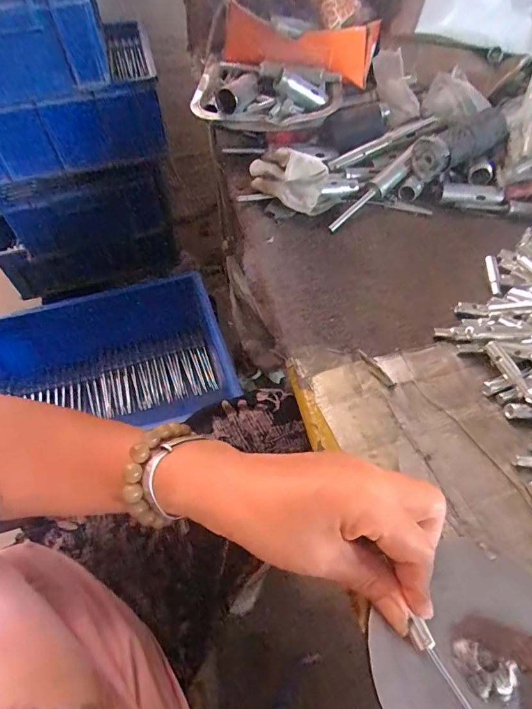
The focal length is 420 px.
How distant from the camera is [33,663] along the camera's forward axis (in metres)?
0.229

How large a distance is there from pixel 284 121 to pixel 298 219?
5.75 inches

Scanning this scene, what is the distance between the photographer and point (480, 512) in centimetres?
29.3

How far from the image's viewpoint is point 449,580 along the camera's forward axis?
0.842ft

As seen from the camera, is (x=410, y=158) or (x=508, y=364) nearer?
(x=508, y=364)

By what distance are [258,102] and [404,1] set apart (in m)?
0.230

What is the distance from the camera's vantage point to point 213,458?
265mm

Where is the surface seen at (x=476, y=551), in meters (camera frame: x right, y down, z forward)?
(0.134, 0.127, 0.268)

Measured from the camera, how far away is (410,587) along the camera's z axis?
23.1 centimetres

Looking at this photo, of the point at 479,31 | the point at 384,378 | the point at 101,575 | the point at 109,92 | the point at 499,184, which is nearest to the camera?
the point at 384,378

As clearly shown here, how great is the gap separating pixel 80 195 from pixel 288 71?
463mm

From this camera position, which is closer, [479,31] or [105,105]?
[479,31]

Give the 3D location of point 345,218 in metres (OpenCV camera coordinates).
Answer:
(0.090, -0.154, 0.479)

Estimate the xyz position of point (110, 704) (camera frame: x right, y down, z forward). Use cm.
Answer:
(-9.7, 22.0, 25.7)

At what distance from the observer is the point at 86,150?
0.808 metres

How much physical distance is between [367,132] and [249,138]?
148 mm

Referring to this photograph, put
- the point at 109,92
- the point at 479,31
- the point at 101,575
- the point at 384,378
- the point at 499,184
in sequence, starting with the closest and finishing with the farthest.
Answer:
the point at 384,378
the point at 101,575
the point at 499,184
the point at 479,31
the point at 109,92

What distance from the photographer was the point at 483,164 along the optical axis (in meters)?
0.498

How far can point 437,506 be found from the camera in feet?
0.786

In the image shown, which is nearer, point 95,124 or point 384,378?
point 384,378

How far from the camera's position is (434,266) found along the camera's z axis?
0.449 metres

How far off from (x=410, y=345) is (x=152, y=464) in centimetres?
24.7

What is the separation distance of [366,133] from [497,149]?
0.513ft
